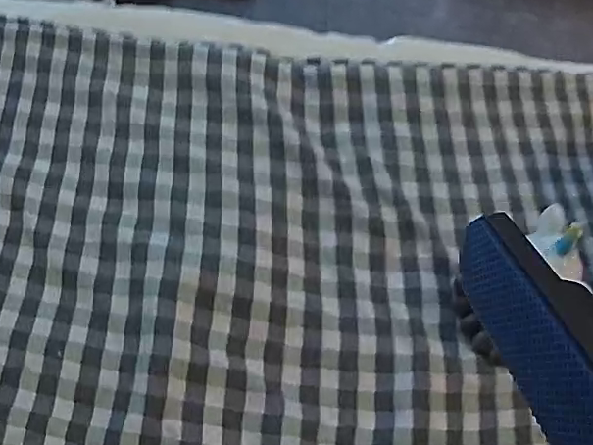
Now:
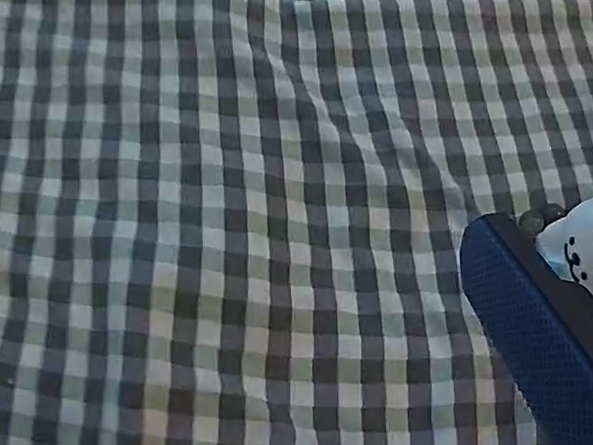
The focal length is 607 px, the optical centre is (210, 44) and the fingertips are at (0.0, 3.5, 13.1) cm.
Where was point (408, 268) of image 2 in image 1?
[381, 283]
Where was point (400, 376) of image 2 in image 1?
[371, 367]
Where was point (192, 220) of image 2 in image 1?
[212, 234]
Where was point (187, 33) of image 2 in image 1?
[215, 86]
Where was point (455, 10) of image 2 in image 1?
[435, 79]
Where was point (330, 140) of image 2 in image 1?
[325, 179]
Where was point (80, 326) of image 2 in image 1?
[119, 313]
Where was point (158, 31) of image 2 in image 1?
[191, 83]
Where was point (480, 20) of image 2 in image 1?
[457, 89]
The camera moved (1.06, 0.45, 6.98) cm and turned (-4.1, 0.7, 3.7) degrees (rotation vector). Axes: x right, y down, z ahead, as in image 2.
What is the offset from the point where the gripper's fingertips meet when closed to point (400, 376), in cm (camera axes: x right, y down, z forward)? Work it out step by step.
Same point in image 1: (371, 367)
Lens distortion: significant, but it mostly cancels in the depth
Corrected for the turn = (371, 367) rotated by (4.1, -0.7, -3.7) degrees = (376, 302)
Disparity in y = 302 − 376 = -74 px
Pixels from centre = 302 − 44 = 258 px
Depth = (focal length × move down − pixels from centre × move ahead) / disparity = (607 × 0.45 − 258 × 6.98) / (-74) = (273.15 − 1800.84) / (-74) = -1527.69 / (-74) = 20.6 cm
Right of the camera ≈ 7.6 cm
Down from the camera ≈ 13.2 cm
Offset = (right, down, depth) − fingertips = (7.6, 13.2, 20.6) − (0.0, 3.5, 13.1) = (7.6, 9.7, 7.5) cm
Between the fingers? no
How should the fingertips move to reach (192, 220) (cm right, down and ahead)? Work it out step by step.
Same point in image 1: (212, 234)
Lens distortion: too large to triangulate
Estimated depth ≈ 24.4 cm
Right of the camera ≈ -0.7 cm
Down from the camera ≈ 7.3 cm
Offset = (right, down, depth) − fingertips = (-0.7, 7.3, 24.4) − (0.0, 3.5, 13.1) = (-0.7, 3.8, 11.3) cm
Between the fingers? no
